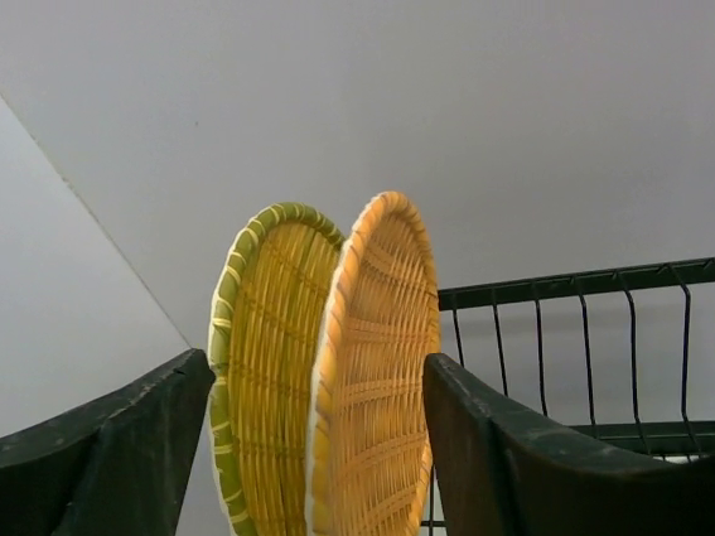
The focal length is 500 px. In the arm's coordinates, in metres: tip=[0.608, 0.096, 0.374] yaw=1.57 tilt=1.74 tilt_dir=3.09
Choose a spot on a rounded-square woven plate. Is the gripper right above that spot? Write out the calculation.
Rounded-square woven plate: pixel (271, 290)
Where the gripper would land: (384, 511)
Offset right in the picture: about -0.025 m
Offset up in the picture: about 0.059 m
Picture right, in the arm's axes = (cos(yaw), sin(yaw)) = (cos(1.57), sin(1.57)) = (0.001, 1.000)
Picture up, in the arm's axes = (-sin(yaw), cos(yaw)) = (-1.000, 0.001)
Move = offset right * picture right + offset up * picture up = -0.025 * (0.001, 1.000) + 0.059 * (-1.000, 0.001) = (-0.059, -0.025) m
New position = tip + move = (0.608, 0.096) + (-0.059, -0.025) = (0.549, 0.071) m
Distance to move = sqrt((-0.059)^2 + (-0.025)^2) = 0.064 m
Lined up (within 0.02 m)? 0.064 >= 0.02, so no
